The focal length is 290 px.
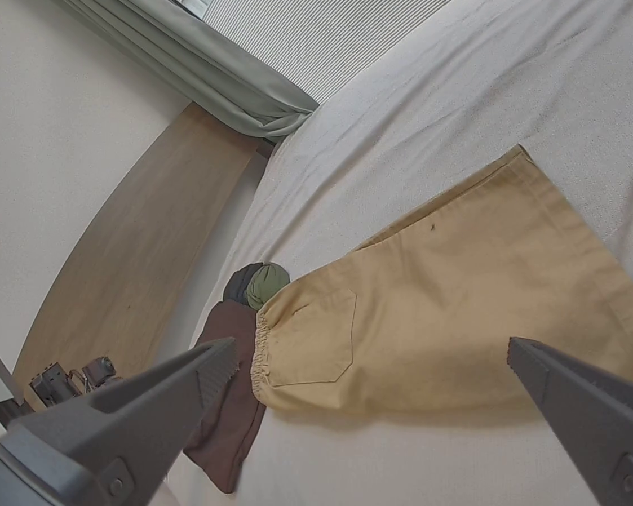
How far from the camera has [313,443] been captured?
0.352m

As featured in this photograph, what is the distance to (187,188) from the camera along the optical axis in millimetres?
1147

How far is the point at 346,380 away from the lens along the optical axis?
306mm

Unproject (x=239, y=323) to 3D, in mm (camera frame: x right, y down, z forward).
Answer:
(-159, 145, 609)

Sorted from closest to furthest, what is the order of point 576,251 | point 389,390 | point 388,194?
point 576,251
point 389,390
point 388,194

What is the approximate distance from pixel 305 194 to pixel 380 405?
0.576 m

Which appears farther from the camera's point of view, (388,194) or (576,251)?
(388,194)

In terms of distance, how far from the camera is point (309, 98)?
1.240 meters

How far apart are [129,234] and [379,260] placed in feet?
3.159

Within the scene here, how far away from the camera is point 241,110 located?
1.221m

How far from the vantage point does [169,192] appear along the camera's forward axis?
110.1 centimetres

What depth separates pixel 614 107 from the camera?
6.79 inches

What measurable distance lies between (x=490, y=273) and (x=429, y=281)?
0.069 m

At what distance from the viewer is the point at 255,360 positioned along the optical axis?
0.468m

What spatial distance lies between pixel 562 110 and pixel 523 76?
0.360 ft

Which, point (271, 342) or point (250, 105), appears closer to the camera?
point (271, 342)

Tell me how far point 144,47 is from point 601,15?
5.031 feet

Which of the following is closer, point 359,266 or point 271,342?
point 359,266

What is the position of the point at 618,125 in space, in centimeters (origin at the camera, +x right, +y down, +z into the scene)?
(28.5, -10.9, 16.7)

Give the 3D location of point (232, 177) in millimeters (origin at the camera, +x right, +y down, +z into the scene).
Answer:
(-380, -324, 1272)

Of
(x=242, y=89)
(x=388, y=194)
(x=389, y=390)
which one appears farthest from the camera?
(x=242, y=89)

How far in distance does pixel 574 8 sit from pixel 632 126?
0.295m

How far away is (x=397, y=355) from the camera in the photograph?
0.261 meters
